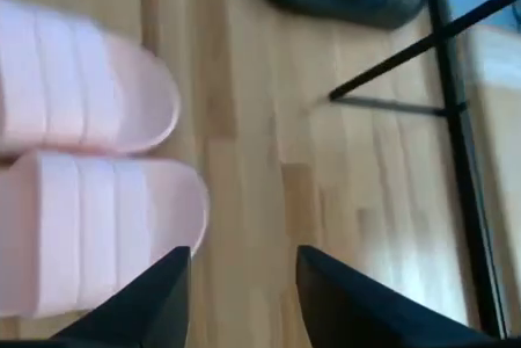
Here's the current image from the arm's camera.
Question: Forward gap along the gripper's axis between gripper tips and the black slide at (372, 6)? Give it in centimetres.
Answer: Roughly 36.7 cm.

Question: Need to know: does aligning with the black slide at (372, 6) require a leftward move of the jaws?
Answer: No.

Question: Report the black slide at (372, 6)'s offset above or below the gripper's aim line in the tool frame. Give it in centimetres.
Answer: Up: 10.8 cm.

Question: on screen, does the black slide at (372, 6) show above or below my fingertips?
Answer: Above.

